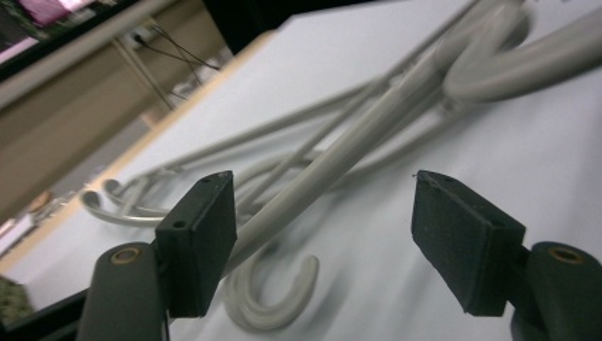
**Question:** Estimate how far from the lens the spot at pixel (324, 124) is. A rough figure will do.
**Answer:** 30 centimetres

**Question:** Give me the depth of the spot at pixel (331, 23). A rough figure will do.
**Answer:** 49 centimetres

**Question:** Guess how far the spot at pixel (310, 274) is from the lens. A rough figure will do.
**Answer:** 18 centimetres

